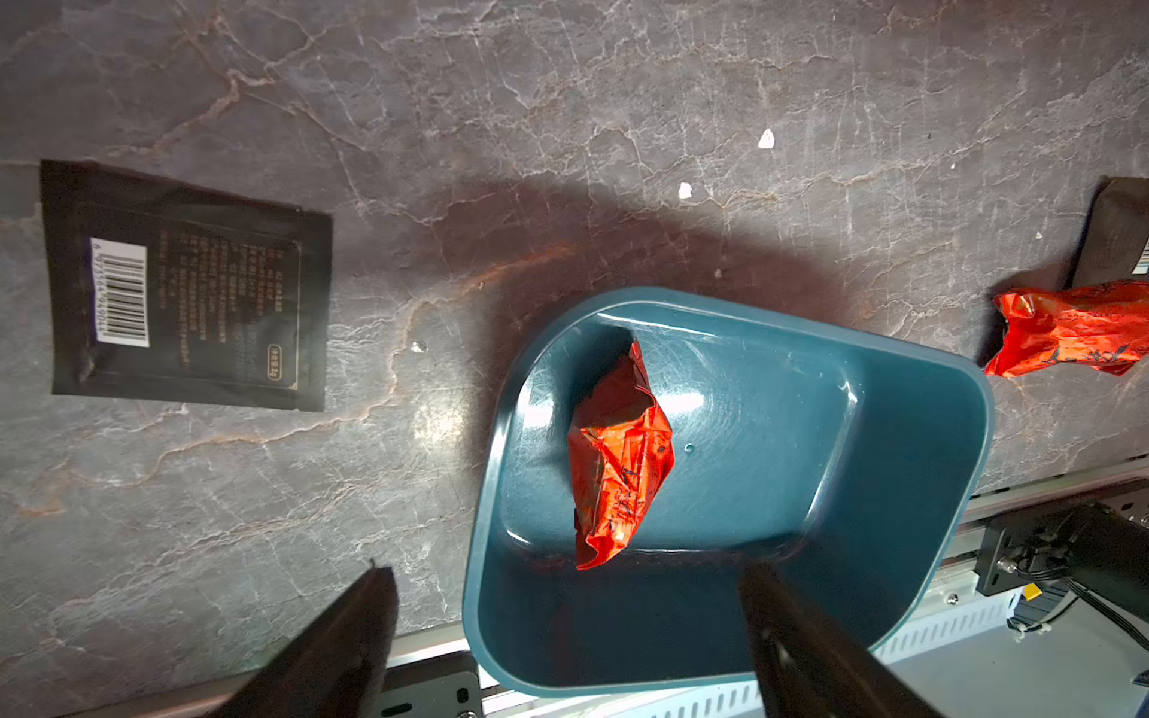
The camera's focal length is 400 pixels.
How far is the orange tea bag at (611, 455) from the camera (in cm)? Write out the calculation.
True span ≈ 4.8 cm
Endpoints: (569, 459), (673, 451)
Span in pixels = √((673 - 569)² + (459 - 451)²) = 104 px
Distance from the camera = focal length · true span / span in pixels = 400 · 4.8 / 104 = 18.5 cm
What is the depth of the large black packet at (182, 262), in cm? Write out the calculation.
True span ≈ 7.9 cm
Endpoints: (174, 400), (188, 185)
Span in pixels = √((188 - 174)² + (400 - 185)²) = 215 px
Distance from the camera = focal length · true span / span in pixels = 400 · 7.9 / 215 = 14.7 cm
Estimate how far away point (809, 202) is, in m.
0.214
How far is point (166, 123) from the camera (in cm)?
14.2
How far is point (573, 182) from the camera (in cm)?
18.1
